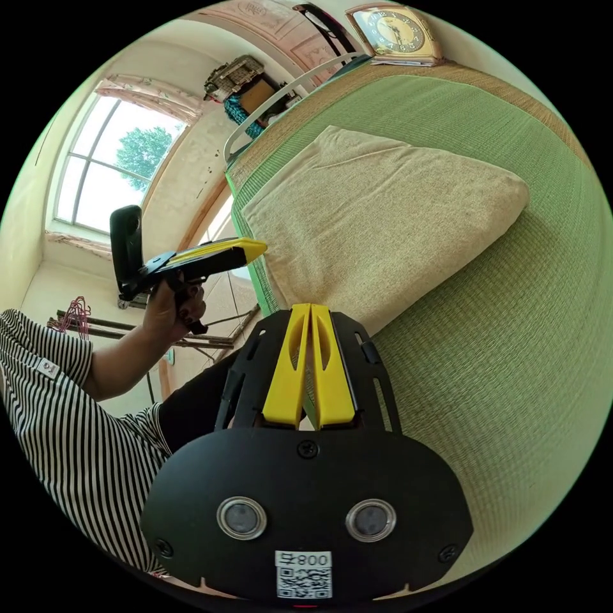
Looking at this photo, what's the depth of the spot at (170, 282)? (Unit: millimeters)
157 millimetres.
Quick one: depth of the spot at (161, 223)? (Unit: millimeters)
1845 millimetres.
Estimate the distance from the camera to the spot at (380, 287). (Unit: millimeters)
144 millimetres.
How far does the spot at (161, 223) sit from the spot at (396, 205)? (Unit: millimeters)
3011 millimetres.
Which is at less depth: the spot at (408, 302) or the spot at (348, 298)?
The spot at (408, 302).
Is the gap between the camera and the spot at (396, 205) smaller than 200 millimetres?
Yep.
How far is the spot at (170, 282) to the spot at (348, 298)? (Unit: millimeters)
186 millimetres.
